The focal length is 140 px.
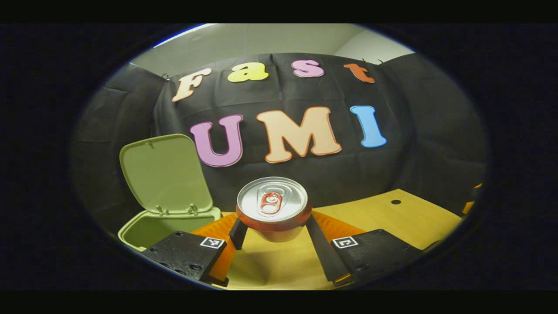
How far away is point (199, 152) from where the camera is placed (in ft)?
2.008

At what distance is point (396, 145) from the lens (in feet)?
1.757

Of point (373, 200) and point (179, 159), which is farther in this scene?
point (373, 200)

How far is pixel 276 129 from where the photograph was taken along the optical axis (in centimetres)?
59.0

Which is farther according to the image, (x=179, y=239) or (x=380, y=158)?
(x=380, y=158)

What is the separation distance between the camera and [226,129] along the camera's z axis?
23.27 inches

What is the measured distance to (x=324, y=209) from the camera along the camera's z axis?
0.641 meters

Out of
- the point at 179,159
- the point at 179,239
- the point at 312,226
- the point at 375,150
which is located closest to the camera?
the point at 179,239

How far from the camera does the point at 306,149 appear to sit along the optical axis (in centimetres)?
59.7

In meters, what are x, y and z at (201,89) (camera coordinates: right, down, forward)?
(-0.468, -0.473, 0.630)

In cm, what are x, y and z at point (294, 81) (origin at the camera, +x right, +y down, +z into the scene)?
(8.0, -46.5, 62.6)

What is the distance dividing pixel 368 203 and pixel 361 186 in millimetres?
138

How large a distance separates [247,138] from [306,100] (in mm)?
346

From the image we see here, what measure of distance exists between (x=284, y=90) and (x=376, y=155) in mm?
608

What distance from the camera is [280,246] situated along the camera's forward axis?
404 mm

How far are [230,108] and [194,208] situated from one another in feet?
1.809

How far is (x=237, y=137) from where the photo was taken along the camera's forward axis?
0.593 metres

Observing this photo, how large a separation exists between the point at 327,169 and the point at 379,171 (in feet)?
1.059

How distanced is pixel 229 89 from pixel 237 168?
18.99 inches

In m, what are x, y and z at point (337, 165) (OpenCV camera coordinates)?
(0.277, 0.038, 0.615)

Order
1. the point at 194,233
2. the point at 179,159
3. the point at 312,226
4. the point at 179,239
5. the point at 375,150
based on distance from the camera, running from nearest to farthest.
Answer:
the point at 179,239, the point at 194,233, the point at 312,226, the point at 179,159, the point at 375,150

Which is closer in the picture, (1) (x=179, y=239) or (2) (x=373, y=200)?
(1) (x=179, y=239)

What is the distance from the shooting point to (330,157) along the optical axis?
1.983 feet
